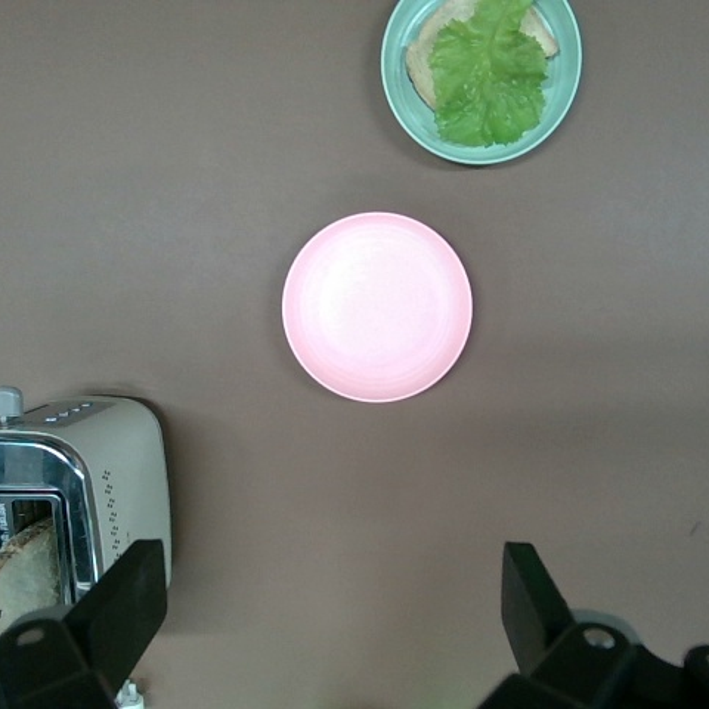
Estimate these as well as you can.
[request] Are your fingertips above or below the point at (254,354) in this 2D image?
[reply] Below.
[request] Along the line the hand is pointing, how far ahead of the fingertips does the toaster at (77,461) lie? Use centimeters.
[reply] 31.4 cm.
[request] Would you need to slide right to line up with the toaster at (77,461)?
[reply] No.
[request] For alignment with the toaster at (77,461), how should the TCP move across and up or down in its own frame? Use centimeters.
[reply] Left by 23.8 cm, then down by 5.1 cm.
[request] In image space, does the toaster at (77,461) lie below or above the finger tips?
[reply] Above.
